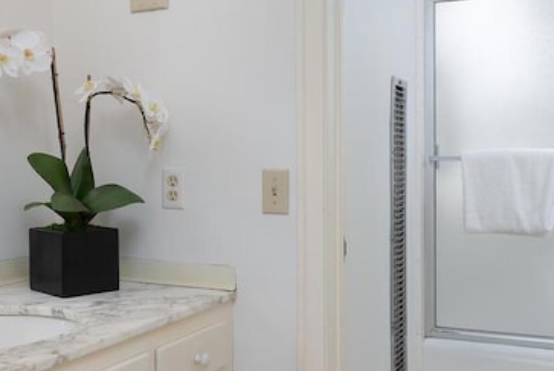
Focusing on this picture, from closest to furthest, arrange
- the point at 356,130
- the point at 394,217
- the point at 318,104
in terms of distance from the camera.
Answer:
the point at 318,104 → the point at 356,130 → the point at 394,217

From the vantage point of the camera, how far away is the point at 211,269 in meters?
1.73

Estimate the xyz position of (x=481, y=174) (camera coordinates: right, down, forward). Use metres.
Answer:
(0.90, -0.05, 2.98)

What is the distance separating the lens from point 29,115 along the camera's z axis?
1.84m

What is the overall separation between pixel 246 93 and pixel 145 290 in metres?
0.56

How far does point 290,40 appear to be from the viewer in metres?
1.64

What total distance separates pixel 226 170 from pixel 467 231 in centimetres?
162

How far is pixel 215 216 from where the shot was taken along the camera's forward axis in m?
1.73

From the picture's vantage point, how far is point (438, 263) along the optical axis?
10.1ft

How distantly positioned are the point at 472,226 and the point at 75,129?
1.83 meters

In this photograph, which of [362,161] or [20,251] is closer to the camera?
[20,251]

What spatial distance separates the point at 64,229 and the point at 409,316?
1.63 metres

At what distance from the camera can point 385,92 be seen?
2437 millimetres

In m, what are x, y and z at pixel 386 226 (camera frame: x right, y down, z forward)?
(0.40, 0.15, 2.47)

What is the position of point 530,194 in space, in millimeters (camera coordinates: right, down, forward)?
(1090, 39, 2928)

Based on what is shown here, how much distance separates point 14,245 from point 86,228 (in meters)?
0.28

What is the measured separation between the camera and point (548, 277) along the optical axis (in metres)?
3.05

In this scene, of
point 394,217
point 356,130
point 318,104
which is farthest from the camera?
point 394,217

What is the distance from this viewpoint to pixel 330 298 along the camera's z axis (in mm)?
1654

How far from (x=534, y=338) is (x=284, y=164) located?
1.85m

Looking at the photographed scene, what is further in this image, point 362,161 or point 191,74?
point 362,161

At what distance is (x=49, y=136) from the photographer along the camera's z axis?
1.91 metres

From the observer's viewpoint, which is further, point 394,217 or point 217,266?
point 394,217
